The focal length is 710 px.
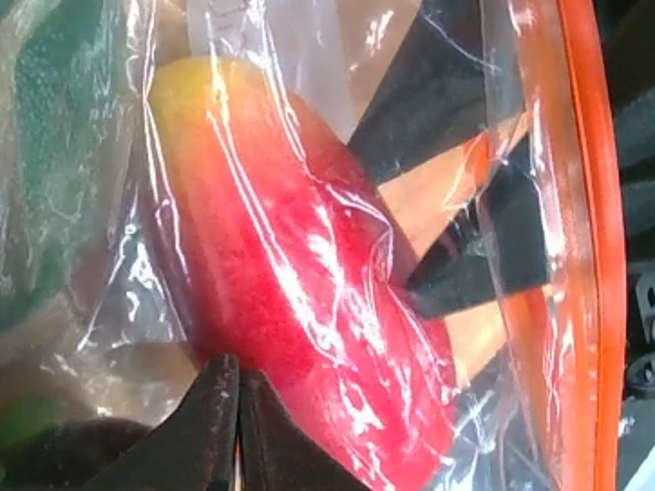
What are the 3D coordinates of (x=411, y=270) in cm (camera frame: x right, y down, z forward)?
(1.8, 0.6, 15.4)

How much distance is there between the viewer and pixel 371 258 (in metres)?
0.151

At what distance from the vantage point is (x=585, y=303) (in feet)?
0.465

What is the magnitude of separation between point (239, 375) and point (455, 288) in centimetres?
4.7

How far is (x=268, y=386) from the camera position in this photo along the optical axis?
4.96 inches

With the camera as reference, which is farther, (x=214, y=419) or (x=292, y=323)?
(x=292, y=323)

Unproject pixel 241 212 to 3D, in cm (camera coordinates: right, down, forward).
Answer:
(-1.7, -0.6, 14.2)

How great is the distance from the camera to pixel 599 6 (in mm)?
164

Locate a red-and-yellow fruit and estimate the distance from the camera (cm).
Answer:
(301, 305), 14.3 cm

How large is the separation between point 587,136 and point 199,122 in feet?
0.239

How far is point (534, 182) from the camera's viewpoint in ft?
0.435

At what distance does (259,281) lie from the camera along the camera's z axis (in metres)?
0.141

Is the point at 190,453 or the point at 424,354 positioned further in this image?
the point at 424,354

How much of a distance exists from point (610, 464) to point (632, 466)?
0.236 metres

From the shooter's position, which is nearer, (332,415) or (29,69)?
(29,69)

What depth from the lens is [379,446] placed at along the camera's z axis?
15.1cm

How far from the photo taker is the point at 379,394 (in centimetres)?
15.0
